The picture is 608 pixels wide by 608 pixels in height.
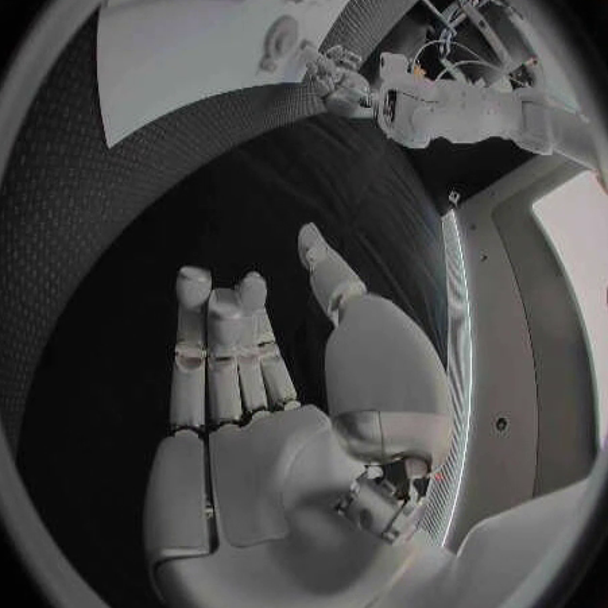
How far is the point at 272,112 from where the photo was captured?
329 millimetres

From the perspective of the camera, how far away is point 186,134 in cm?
17.9

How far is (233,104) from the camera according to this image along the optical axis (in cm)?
21.3

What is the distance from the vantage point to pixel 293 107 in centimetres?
38.1

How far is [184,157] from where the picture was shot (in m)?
0.206

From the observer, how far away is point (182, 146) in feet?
0.616

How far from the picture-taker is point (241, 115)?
0.252 metres

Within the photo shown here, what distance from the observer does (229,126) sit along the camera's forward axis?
248mm

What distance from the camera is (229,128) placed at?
0.254m
